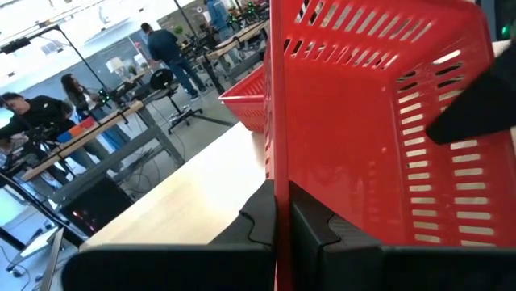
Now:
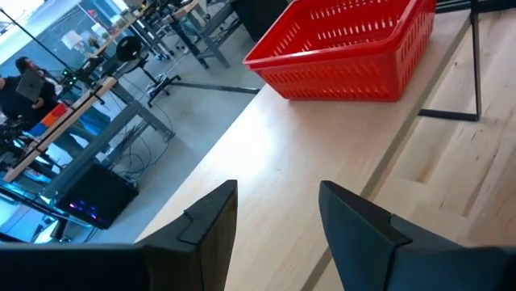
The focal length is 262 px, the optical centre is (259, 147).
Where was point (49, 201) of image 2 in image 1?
[55, 206]
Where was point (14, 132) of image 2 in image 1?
[43, 136]
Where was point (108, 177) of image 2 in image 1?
[115, 192]
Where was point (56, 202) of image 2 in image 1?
[61, 208]
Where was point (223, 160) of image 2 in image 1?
[193, 170]
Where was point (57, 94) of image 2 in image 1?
[89, 109]
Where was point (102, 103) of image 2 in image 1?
[126, 123]
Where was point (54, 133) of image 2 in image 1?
[77, 143]
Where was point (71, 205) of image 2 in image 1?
[74, 213]
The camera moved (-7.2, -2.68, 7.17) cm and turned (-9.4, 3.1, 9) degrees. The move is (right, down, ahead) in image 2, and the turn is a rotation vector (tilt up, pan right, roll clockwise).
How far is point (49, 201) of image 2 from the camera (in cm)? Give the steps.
In image 1: (55, 206)
Lens distortion: small
With the camera's turn undone = (55, 206) rotated by (9.4, -3.1, -9) degrees = (47, 196)
Parallax in y = 196 - 201 = -5 px, too small to triangulate
Depth by eye: about 238.0 cm
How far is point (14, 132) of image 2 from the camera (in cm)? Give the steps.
In image 1: (43, 136)
Lens distortion: small
With the camera's turn undone = (43, 136) rotated by (9.4, -3.1, -9) degrees = (13, 128)
Parallax in y = 128 - 132 = -4 px, too small to triangulate
Depth by eye: about 232.3 cm
